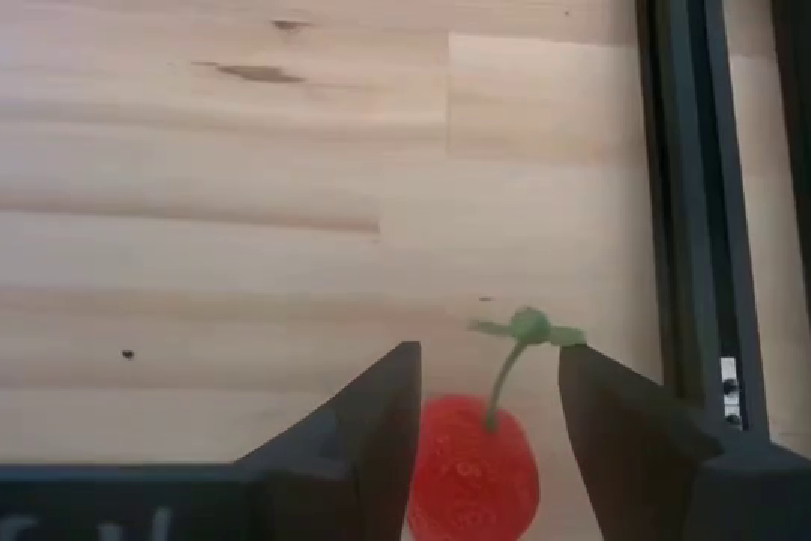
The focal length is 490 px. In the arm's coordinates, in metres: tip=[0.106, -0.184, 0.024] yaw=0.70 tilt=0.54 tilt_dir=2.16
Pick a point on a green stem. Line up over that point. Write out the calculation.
Green stem: pixel (520, 344)
Spot straight below the gripper: (474, 357)
Gap right in the picture: about 0.014 m
Gap up in the picture: about 0.005 m
Picture right, in the arm's axes = (cos(yaw), sin(yaw)) = (cos(0.70), sin(0.70)) = (0.765, 0.644)
Picture up, in the arm's axes = (-sin(yaw), cos(yaw)) = (-0.644, 0.765)
Move = gap right * picture right + gap up * picture up = 0.014 * (0.765, 0.644) + 0.005 * (-0.644, 0.765) = (0.007, 0.013) m
Target = tip + move = (0.106, -0.184) + (0.007, 0.013) = (0.113, -0.171) m
Length of the move = sqrt(0.007^2 + 0.013^2) = 0.015 m
Lined up already (within 0.02 m)? 0.015 < 0.02, so yes
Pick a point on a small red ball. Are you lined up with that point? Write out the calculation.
Small red ball: pixel (473, 501)
Spot straight below the gripper: (474, 357)
Gap right in the picture: about -0.003 m
Gap up in the picture: about -0.037 m
Picture right, in the arm's axes = (cos(yaw), sin(yaw)) = (cos(0.70), sin(0.70)) = (0.765, 0.644)
Picture up, in the arm's axes = (-sin(yaw), cos(yaw)) = (-0.644, 0.765)
Move = gap right * picture right + gap up * picture up = -0.003 * (0.765, 0.644) + (-0.037) * (-0.644, 0.765) = (0.022, -0.030) m
Target = tip + move = (0.106, -0.184) + (0.022, -0.030) = (0.128, -0.214) m
Length of the move = sqrt(0.022^2 + (-0.030)^2) = 0.037 m
Lined up (within 0.02 m)? 0.037 >= 0.02, so no
